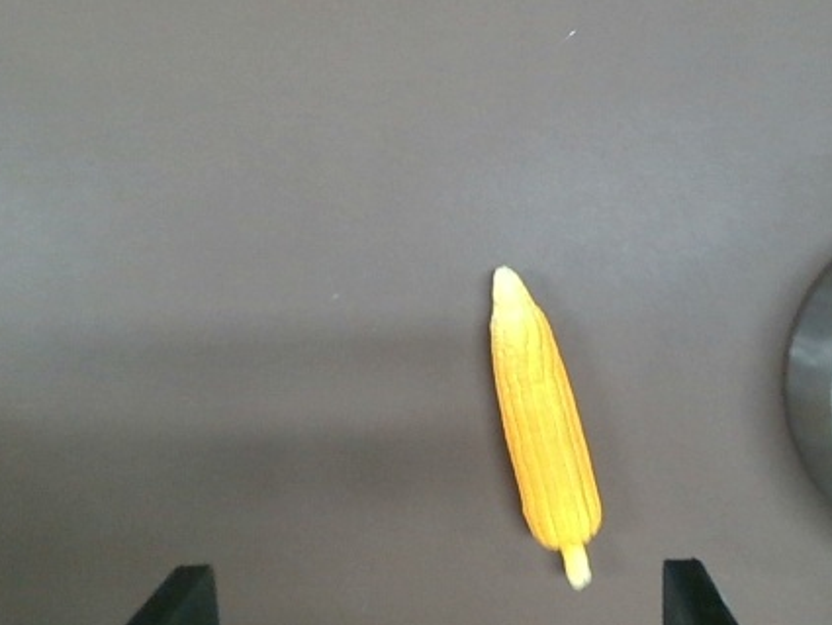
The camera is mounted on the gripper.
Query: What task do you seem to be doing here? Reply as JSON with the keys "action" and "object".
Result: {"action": "pick up", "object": "yellow corn cob"}
Query: Verify: TCP axis passes within 0.04 m of the corn at x=545, y=433. (Y/N)
Result: N
Query: The corn at x=545, y=433: still ahead of the fingertips after they advance 0.41 m in the direction they face? (Y/N)
Result: N
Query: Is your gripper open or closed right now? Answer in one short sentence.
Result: My gripper is open.
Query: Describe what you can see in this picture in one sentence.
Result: A yellow corn cob lies on a plain grey surface, with the curved edge of a dark metallic object at the right and two dark gripper fingertips at the bottom.
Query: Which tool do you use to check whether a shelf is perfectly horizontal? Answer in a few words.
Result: A spirit level
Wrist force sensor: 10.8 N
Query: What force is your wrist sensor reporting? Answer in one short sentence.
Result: The wrist force sensor reads 10.8 N.
